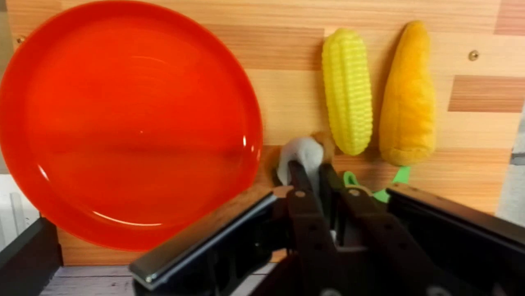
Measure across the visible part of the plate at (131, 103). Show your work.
Physical size ≈ 18.4 cm
Opposite edges: (17, 184), (232, 53)
Apparent size = √((232 - 17)² + (184 - 53)²) = 252 px
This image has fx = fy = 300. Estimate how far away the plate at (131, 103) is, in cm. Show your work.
Distance = focal length × physical size / apparent size = 300 × 18.4 / 252 = 21.9 cm
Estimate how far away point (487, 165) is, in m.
0.266
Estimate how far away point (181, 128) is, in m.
0.238
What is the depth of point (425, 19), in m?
0.229
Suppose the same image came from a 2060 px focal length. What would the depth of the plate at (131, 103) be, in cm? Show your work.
Distance = focal length × physical size / apparent size = 2060 × 18.4 / 252 = 150.4 cm
